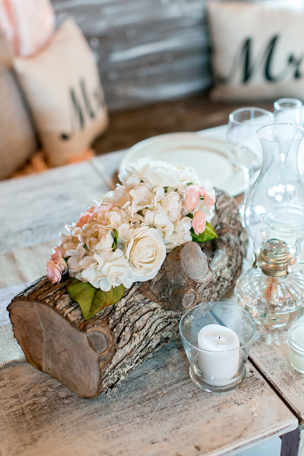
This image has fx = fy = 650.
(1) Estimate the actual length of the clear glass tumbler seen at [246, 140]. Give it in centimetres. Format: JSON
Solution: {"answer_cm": 15.2}
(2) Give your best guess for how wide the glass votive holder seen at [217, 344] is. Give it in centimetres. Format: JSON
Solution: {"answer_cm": 8.4}
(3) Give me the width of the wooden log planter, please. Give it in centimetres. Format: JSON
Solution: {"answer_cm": 14.2}
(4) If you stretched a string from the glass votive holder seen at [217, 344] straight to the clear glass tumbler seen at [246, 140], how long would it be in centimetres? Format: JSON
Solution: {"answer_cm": 40.7}
